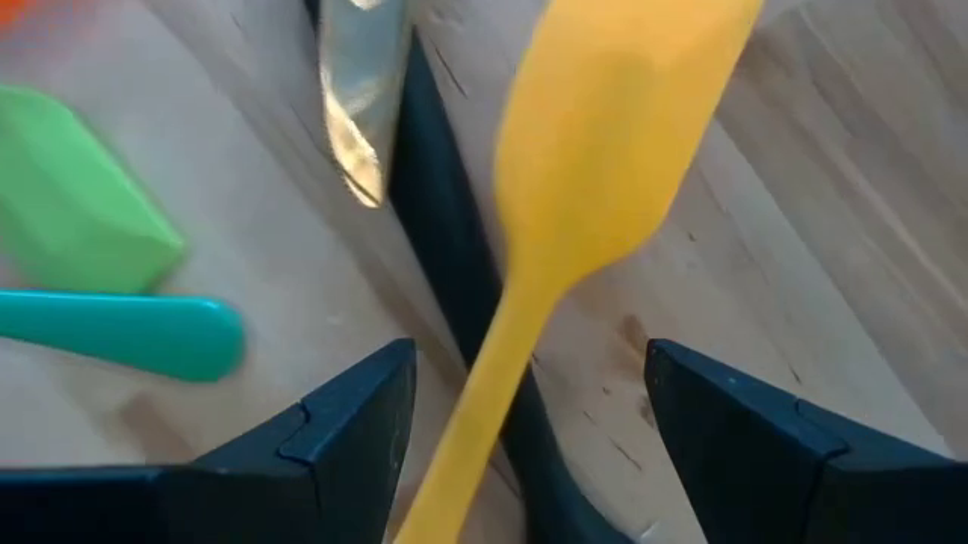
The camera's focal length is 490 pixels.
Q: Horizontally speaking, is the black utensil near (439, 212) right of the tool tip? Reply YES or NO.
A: NO.
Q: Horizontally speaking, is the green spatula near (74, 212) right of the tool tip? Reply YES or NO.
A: NO.
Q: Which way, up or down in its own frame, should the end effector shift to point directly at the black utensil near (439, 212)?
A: Shift up.
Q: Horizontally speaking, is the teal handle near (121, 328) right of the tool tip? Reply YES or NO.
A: NO.
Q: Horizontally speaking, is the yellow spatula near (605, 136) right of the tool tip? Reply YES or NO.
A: YES.
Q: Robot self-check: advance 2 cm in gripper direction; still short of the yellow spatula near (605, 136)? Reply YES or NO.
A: NO.
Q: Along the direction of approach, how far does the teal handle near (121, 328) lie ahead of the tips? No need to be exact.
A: 2 cm more.
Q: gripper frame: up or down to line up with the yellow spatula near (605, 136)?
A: Move the gripper up.
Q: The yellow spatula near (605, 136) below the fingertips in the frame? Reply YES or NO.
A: NO.
